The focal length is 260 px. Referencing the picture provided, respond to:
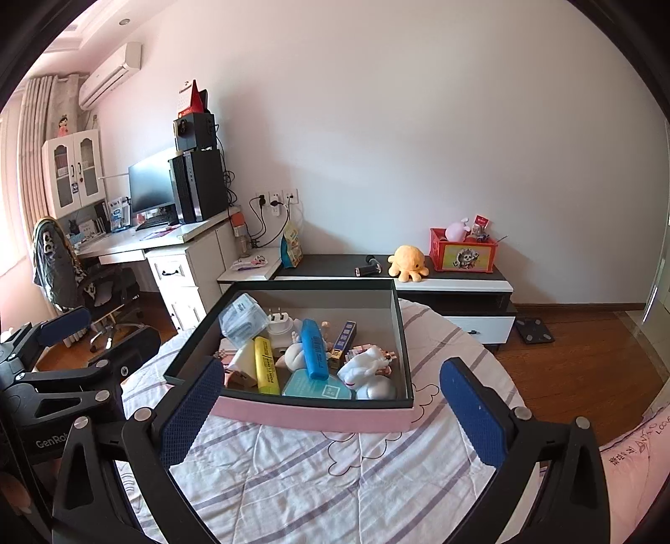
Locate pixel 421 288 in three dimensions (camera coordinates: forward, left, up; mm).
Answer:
(1089, -402, -10)

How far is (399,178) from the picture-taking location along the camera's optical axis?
1.230m

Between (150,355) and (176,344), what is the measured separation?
0.311 metres

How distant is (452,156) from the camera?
111.6cm

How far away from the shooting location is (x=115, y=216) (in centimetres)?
156.7

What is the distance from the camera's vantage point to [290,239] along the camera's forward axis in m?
1.327

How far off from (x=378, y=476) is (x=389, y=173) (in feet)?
4.312

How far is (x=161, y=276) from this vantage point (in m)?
1.104

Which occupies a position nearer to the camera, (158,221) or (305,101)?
(305,101)

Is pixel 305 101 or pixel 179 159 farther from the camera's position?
pixel 305 101

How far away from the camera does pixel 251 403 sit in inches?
9.18

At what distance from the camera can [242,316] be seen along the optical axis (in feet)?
1.016

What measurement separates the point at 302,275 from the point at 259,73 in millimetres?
1190

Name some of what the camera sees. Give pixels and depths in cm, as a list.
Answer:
- white figurine (362, 364): 24.7 cm
- orange plush octopus (406, 262): 113.3 cm
- blue marker (315, 350): 28.5 cm
- low cabinet (457, 285): 108.0 cm
- white plug (281, 327): 32.9 cm
- red box (463, 251): 114.0 cm

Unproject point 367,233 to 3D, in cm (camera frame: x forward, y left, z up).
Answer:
(140.1, -20.6, 29.3)

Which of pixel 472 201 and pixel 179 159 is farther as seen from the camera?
pixel 472 201

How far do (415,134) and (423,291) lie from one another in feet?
2.620

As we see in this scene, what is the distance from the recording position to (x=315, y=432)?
244 mm
